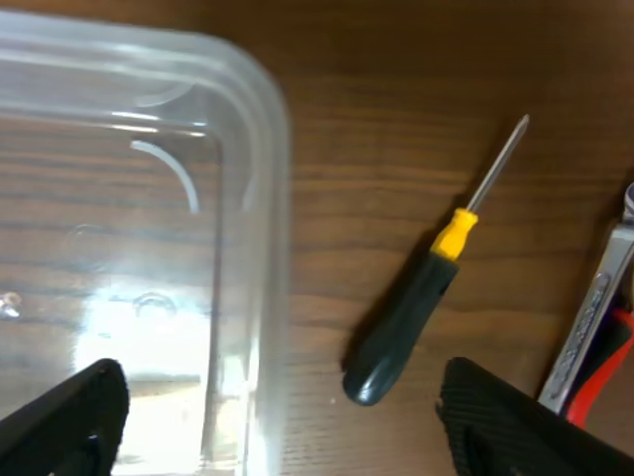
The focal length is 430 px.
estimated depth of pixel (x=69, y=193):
6.5 inches.
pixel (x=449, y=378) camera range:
3.8 inches.
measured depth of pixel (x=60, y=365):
7.0 inches.
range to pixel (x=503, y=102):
7.9 inches.
